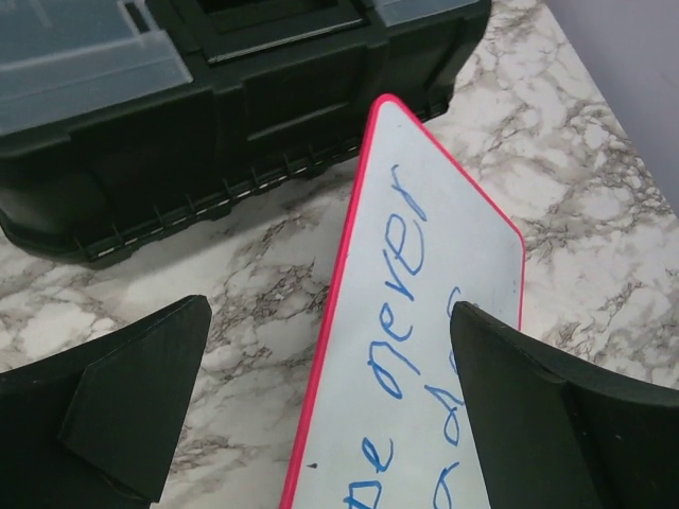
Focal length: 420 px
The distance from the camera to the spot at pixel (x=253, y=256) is 43.7cm.
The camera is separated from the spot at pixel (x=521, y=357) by 9.2cm.
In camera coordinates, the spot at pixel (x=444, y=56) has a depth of 36.7cm.
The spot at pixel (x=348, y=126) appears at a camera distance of 37.0cm.
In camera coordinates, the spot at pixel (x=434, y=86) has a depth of 40.1cm.
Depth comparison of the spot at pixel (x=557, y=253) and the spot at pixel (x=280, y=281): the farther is the spot at pixel (x=557, y=253).
